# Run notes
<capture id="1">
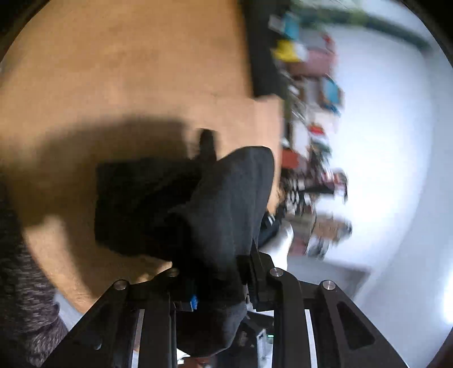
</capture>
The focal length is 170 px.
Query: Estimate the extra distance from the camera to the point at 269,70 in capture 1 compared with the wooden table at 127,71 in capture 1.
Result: 0.19 meters
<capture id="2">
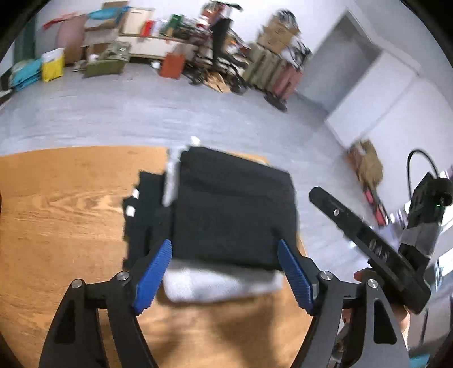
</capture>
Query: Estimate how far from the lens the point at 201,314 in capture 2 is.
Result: 0.20 meters
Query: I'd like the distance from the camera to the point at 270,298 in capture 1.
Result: 0.06 meters
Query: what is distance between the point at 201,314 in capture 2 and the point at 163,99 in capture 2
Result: 1.47 meters
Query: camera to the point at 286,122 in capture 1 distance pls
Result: 2.17 meters
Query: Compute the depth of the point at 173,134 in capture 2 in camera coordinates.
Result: 1.07 meters
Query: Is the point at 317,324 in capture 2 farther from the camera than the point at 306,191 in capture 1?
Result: no
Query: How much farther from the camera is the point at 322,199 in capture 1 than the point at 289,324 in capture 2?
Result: 2.41 meters
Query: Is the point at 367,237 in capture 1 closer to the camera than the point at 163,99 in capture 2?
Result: no
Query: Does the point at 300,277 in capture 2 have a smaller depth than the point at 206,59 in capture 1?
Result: yes
